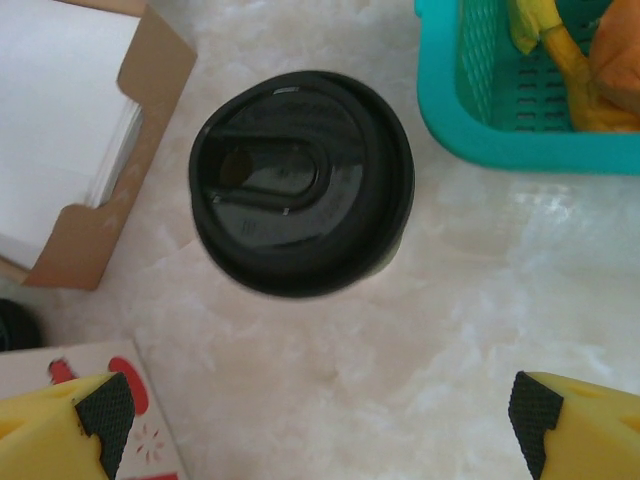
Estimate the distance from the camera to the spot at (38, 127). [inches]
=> 11.7 inches
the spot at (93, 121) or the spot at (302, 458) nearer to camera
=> The spot at (302, 458)
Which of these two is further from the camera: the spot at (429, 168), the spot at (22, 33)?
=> The spot at (22, 33)
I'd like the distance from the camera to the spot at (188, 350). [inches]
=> 10.8 inches
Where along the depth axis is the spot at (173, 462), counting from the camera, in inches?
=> 10.0 inches
